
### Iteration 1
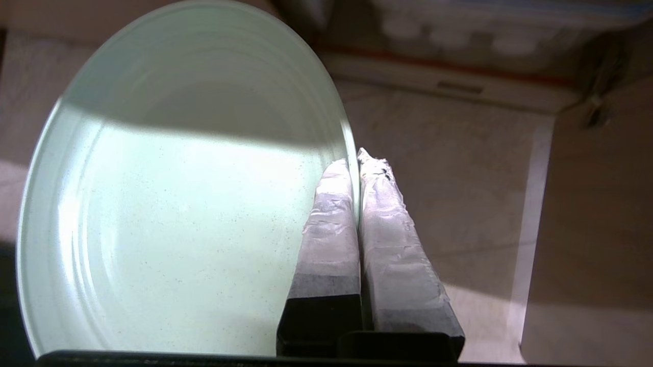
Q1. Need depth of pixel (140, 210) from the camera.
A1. 188 millimetres


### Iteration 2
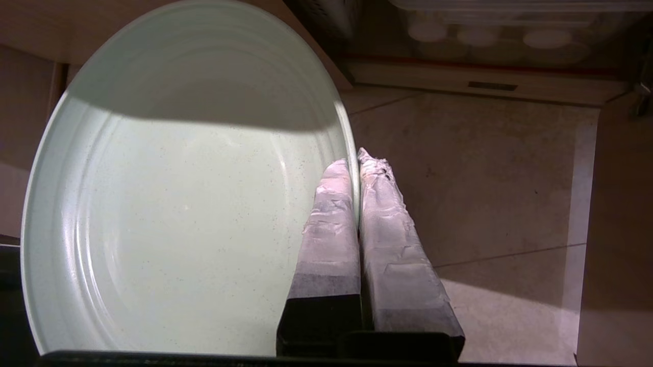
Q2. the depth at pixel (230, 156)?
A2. 174 millimetres


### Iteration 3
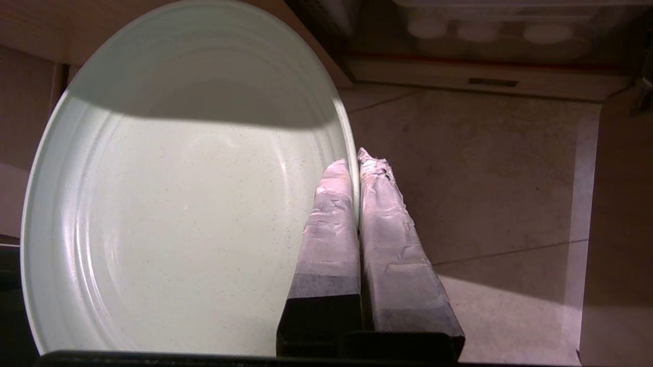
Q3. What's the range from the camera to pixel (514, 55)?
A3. 494 millimetres


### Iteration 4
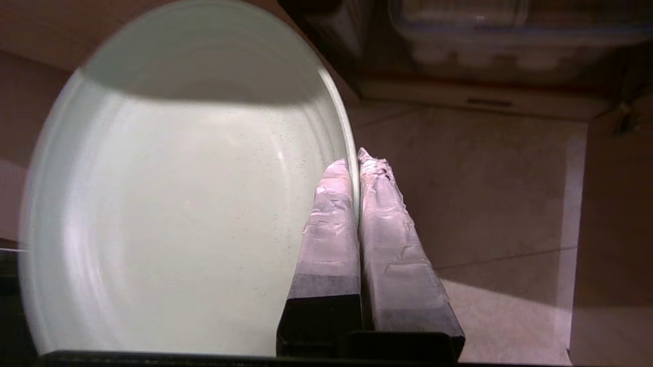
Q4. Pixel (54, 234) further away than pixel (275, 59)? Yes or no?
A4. yes

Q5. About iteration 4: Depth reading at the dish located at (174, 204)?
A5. 180 millimetres


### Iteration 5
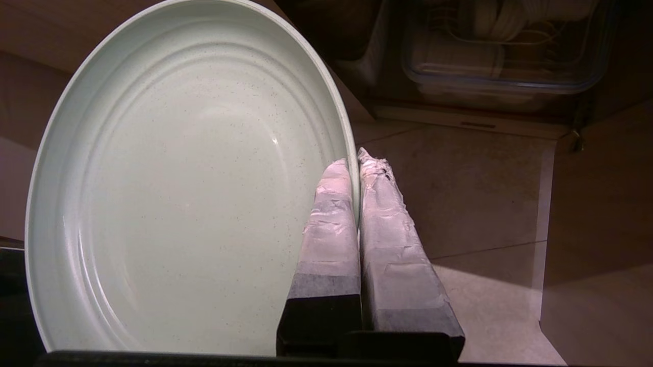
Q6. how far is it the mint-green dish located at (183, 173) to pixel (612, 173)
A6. 573 millimetres

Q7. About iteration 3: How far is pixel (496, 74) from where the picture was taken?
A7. 503 millimetres

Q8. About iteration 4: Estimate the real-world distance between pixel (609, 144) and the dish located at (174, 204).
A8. 591 millimetres

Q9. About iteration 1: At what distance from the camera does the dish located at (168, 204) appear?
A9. 185 millimetres

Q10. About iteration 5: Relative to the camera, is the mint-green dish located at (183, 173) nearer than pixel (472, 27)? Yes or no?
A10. yes

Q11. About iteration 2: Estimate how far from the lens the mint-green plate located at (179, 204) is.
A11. 182 millimetres

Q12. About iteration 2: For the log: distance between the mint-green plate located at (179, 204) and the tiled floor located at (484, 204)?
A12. 577 millimetres

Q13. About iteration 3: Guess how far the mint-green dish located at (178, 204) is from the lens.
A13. 181 millimetres

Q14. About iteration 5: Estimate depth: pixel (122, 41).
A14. 174 millimetres

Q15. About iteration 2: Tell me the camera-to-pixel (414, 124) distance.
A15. 657 millimetres

